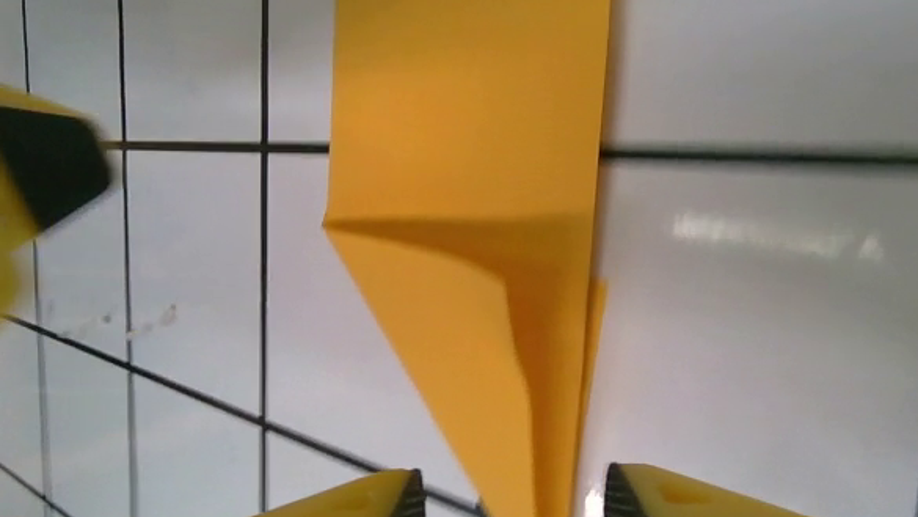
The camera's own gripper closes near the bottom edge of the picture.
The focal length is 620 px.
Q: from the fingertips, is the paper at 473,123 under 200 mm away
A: yes
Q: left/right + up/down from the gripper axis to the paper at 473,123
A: left 10 mm, then up 34 mm
